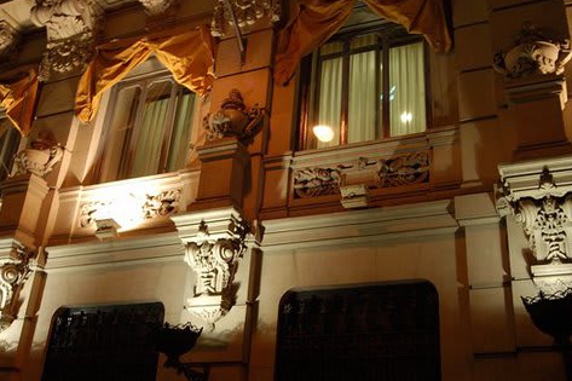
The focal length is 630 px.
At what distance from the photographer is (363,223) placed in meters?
8.68

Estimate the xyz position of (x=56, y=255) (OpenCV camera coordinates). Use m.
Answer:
(-3.83, 1.09, 10.75)

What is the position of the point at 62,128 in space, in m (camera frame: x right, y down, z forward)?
(-4.19, -1.16, 12.04)

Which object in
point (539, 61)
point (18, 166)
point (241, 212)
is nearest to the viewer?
point (539, 61)

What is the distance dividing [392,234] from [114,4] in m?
8.10

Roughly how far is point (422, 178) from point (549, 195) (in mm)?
1999

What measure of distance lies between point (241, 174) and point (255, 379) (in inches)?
118

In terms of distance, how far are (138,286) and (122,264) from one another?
1.67ft

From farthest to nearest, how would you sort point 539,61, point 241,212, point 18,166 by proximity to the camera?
1. point 18,166
2. point 241,212
3. point 539,61

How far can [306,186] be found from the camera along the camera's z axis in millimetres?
9526

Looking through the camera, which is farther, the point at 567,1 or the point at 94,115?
the point at 94,115

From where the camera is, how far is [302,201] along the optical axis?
9.39 metres

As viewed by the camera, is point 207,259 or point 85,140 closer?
point 207,259

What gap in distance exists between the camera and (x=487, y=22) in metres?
9.20

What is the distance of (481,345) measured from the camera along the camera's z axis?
7281mm

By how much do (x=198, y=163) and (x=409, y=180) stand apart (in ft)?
11.7

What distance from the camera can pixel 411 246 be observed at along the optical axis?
8375mm

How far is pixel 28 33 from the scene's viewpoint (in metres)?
14.1

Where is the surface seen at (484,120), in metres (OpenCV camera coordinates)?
(2.69, -0.95, 8.50)

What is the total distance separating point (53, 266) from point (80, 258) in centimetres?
58

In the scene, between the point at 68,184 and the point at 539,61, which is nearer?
the point at 539,61

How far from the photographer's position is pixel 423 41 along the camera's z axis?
10252mm

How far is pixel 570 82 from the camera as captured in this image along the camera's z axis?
8198 mm
